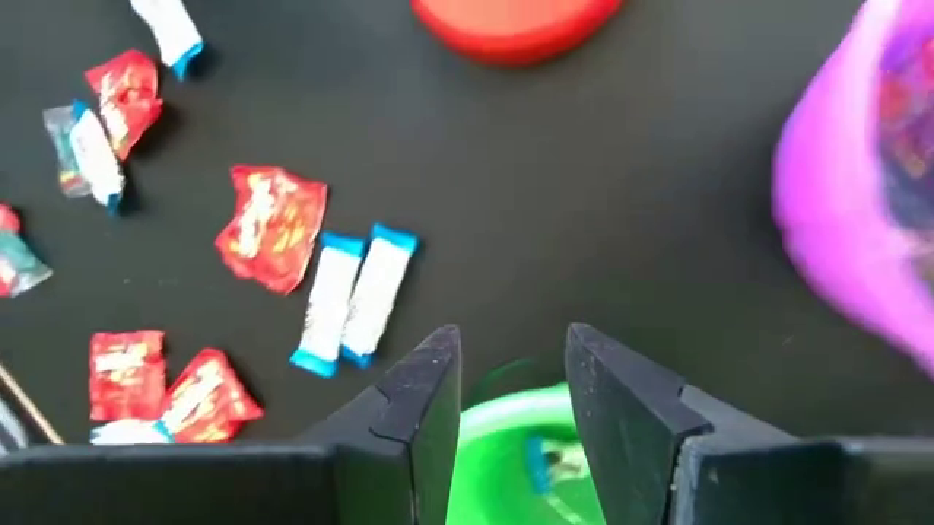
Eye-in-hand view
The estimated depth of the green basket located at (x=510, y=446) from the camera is 0.280 meters.
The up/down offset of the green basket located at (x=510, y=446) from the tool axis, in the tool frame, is 0.145 meters down.
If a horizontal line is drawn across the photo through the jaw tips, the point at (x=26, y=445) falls below it.
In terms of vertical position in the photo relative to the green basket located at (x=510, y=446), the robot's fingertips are further up.
